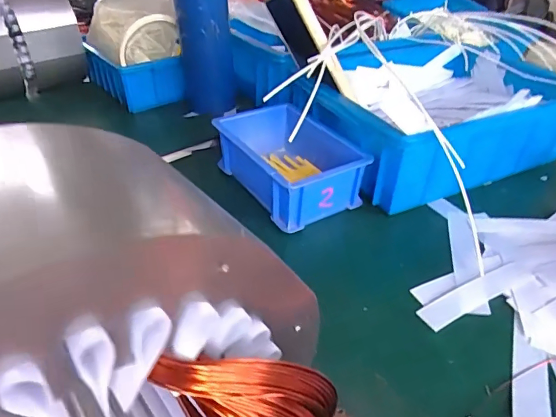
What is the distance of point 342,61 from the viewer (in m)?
0.511

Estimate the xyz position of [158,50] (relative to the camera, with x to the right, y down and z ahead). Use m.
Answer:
(-0.168, -0.223, 0.609)

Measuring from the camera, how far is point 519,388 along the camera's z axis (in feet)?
0.868

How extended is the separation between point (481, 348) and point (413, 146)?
0.517 ft

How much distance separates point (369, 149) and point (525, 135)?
0.171 m

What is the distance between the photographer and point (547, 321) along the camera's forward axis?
0.305m

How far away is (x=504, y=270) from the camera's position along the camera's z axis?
341 millimetres

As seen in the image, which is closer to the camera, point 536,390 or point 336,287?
point 536,390

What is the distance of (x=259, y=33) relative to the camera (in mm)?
634

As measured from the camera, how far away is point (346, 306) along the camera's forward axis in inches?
12.58

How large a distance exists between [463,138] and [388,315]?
0.566 feet

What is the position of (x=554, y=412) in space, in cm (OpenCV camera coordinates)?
(16.1, 11.9, 25.2)

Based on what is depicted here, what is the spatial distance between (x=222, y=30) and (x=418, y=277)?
368mm

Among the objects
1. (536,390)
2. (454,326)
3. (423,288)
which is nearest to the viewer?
(536,390)

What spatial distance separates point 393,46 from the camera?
1.835 ft

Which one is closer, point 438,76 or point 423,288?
point 423,288

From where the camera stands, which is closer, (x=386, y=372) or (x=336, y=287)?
(x=386, y=372)

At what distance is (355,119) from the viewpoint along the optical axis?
0.392 metres

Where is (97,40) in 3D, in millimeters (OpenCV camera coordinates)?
(-251, -234, 603)

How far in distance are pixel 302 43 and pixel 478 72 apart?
0.246 m

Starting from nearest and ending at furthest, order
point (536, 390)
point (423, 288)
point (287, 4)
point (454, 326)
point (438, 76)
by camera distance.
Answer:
point (536, 390)
point (454, 326)
point (423, 288)
point (287, 4)
point (438, 76)

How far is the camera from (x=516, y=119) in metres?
0.407

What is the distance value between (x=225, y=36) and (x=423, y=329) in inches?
16.06
